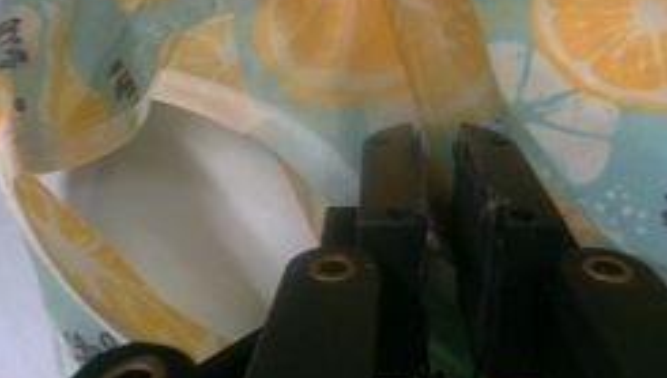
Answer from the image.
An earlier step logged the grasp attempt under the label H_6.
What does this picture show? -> It shows a black gripper held close to light blue fabric or sheeting printed with orange slices.
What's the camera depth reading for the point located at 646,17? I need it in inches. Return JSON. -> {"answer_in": 4.9}
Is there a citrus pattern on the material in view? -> Yes, the material is printed with citrus slices.
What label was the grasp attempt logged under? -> The grasp attempt was logged under the label H_6.
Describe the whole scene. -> Two black gripper jaws reach in from the bottom of the view toward a thin, light blue material printed with orange and yellow citrus slices and white shapes. On the left, the material has a curved opening with a pale edge, and a plain white area shows through it. Some dark lettering is also printed on the material, but it is too blurry to read.
